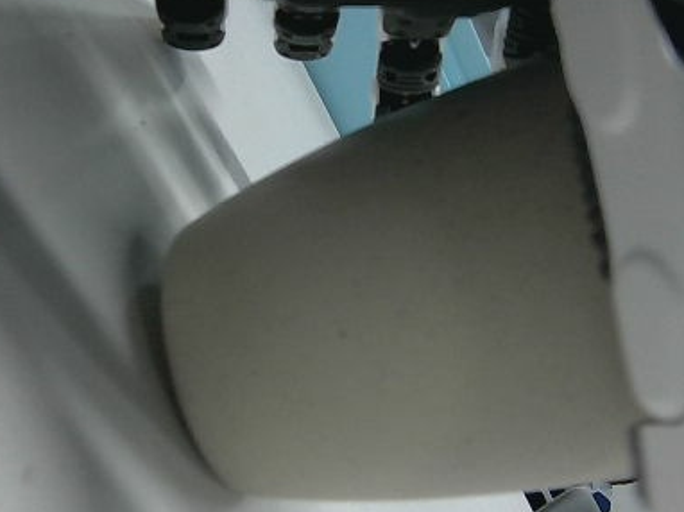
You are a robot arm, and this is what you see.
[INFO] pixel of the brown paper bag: No brown paper bag in view
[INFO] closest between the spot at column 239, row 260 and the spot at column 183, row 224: The spot at column 239, row 260
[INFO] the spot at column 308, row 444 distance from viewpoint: 0.127 m
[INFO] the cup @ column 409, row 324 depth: 0.111 m
